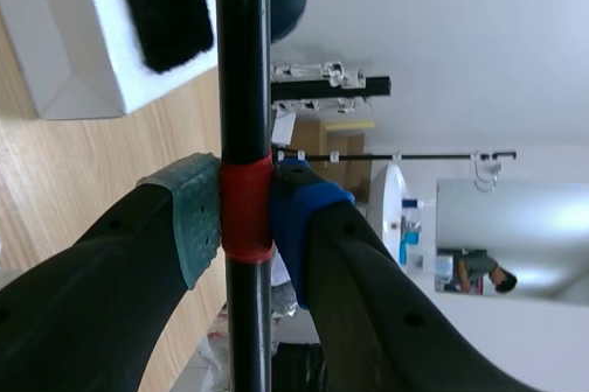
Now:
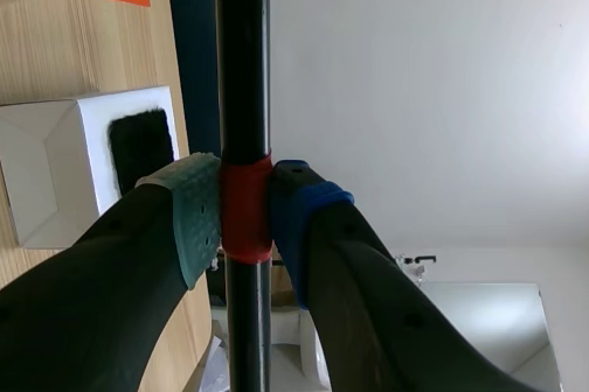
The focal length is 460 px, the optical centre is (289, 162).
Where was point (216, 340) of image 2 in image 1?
hidden
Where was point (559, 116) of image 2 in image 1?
out of view
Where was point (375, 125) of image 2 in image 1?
[457, 5]
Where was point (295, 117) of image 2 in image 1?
out of view
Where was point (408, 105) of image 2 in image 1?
out of view
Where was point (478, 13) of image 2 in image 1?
out of view
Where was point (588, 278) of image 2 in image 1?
out of view
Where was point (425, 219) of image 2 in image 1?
[508, 113]
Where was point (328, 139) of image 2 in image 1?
[403, 23]
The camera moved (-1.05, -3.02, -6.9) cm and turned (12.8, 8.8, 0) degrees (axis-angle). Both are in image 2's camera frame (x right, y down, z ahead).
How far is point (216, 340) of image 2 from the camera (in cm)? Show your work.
In image 1: hidden, so can't triangulate
Depth ≈ 219.8 cm
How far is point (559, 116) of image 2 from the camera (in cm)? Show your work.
In image 1: out of view, so can't triangulate
Depth ≈ 172.6 cm
